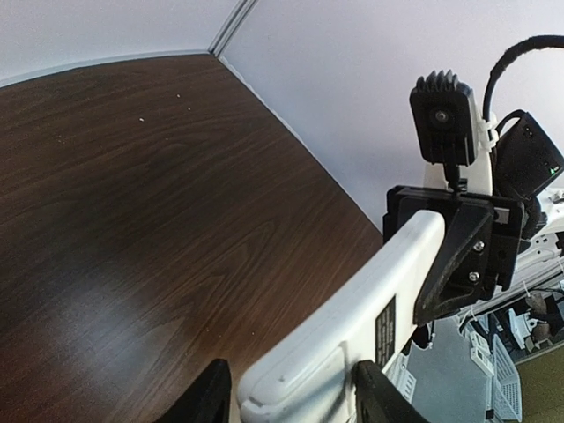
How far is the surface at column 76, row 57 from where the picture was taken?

37.3 cm

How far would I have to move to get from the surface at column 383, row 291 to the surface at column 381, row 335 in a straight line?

1.9 cm

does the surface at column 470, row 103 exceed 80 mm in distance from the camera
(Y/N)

Y

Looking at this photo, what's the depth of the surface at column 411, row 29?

50.6 cm

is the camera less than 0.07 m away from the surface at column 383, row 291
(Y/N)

N

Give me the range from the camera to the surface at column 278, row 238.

46.2 cm

